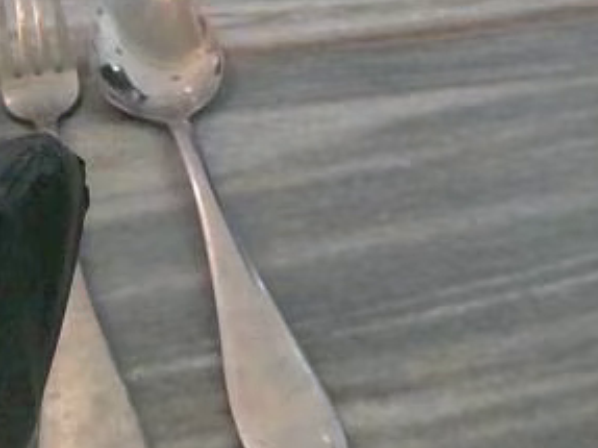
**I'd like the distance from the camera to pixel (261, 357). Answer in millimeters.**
173

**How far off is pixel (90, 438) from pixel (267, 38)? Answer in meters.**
0.171

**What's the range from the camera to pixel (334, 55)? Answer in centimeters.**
28.1

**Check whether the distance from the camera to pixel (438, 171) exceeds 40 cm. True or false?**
false

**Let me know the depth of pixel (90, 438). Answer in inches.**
6.2

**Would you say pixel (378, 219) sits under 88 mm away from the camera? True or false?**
false

